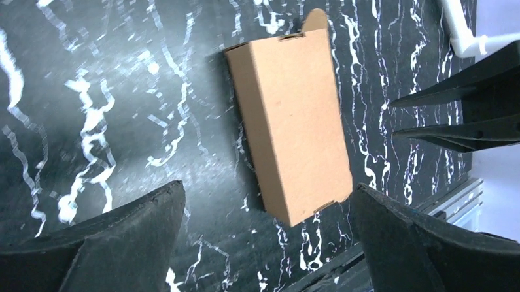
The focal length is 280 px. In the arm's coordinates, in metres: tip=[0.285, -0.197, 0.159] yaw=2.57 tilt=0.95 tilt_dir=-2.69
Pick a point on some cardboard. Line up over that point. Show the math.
Cardboard: pixel (282, 64)
Where the gripper would land: (180, 159)
Error right in the picture: about 0.074 m
Error up in the picture: about 0.086 m
Picture right, in the arm's axes = (cos(yaw), sin(yaw)) = (cos(2.57), sin(2.57)) = (-0.841, 0.541)
Picture up, in the arm's axes = (-sin(yaw), cos(yaw)) = (-0.541, -0.841)
Move = error right * picture right + error up * picture up = 0.074 * (-0.841, 0.541) + 0.086 * (-0.541, -0.841) = (-0.109, -0.032) m
Goal = tip + move = (0.285, -0.197) + (-0.109, -0.032) = (0.176, -0.229) m
Distance to move = sqrt((-0.109)^2 + (-0.032)^2) = 0.114 m
Lined up already (within 0.02 m)? 0.114 >= 0.02, so no
